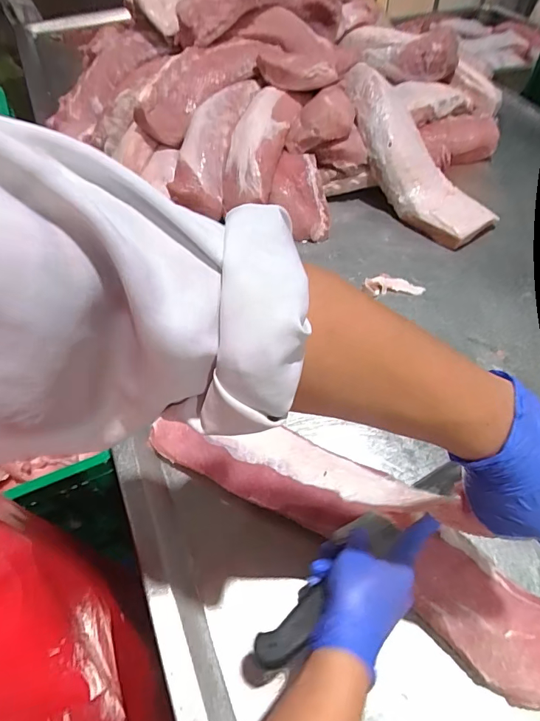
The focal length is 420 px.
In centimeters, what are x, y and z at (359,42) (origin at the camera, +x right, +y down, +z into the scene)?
(26.6, -94.1, 123.9)

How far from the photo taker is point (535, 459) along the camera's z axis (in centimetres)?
25.3

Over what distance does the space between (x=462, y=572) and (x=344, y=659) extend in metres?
0.180

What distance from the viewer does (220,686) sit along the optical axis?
1.334ft

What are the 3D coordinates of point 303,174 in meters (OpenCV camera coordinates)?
(0.066, -0.363, 0.819)

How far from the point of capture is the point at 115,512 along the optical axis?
826 mm

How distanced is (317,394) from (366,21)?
1596 mm

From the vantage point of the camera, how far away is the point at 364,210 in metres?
0.920

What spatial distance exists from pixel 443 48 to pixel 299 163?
0.584 metres

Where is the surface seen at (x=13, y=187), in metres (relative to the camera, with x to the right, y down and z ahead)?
(-0.097, -0.066, 0.159)

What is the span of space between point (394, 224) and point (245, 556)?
70.8 cm

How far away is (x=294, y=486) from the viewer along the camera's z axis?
470 millimetres

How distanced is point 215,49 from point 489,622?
3.912ft

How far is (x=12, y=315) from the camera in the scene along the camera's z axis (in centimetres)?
16.1

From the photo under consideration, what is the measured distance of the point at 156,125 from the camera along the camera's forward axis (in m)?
0.872

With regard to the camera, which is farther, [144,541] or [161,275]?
[144,541]

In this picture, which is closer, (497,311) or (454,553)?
(454,553)

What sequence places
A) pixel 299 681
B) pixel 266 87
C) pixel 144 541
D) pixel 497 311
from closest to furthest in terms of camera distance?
1. pixel 299 681
2. pixel 144 541
3. pixel 497 311
4. pixel 266 87

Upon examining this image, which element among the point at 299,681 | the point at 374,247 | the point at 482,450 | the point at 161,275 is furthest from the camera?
the point at 374,247

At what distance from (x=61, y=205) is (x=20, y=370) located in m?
0.069

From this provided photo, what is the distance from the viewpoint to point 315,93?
987mm

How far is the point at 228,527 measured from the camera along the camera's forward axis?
49.6cm

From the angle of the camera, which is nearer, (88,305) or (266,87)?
(88,305)
